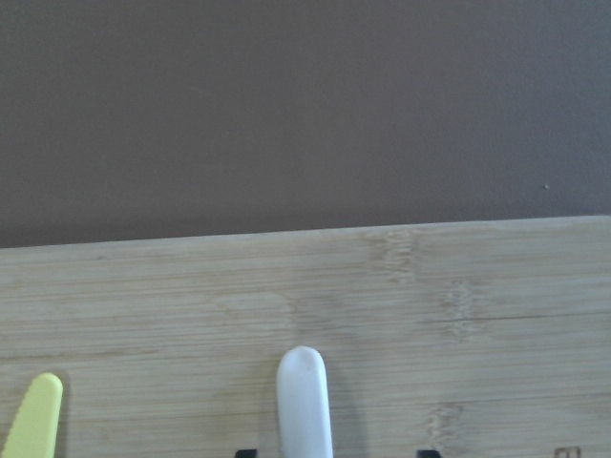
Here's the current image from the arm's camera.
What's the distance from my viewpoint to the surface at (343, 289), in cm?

15.7

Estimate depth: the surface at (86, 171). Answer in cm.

16.9

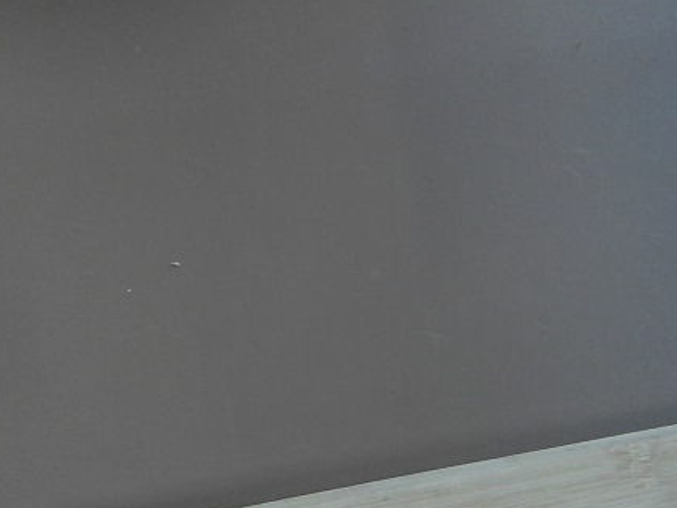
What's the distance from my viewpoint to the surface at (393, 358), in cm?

31.1

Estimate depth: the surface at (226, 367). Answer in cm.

30.2

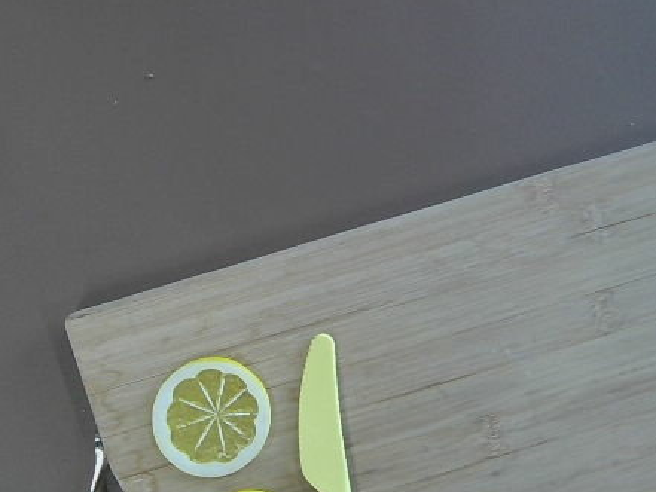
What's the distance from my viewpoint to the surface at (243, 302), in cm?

33.9

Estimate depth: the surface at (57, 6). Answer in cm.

33.9

